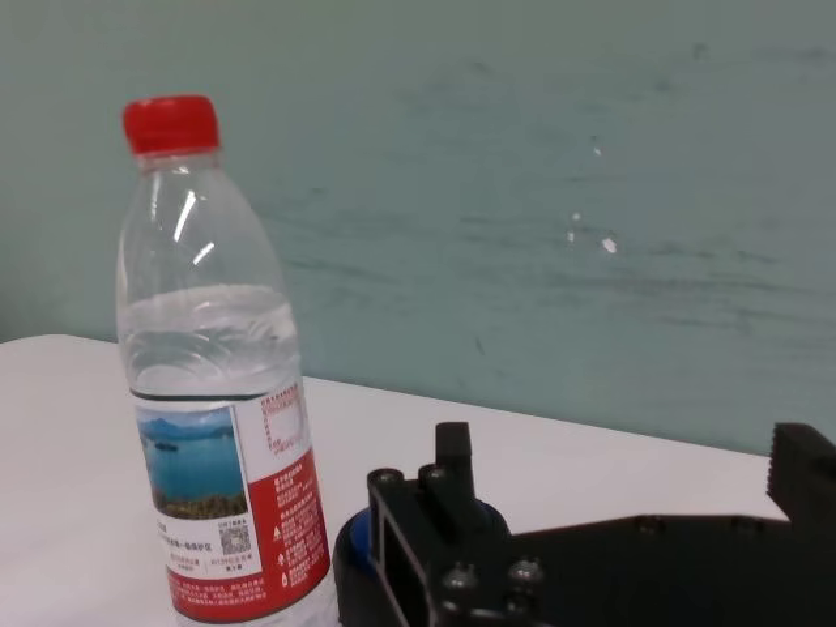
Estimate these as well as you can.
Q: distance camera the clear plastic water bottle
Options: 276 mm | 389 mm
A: 276 mm
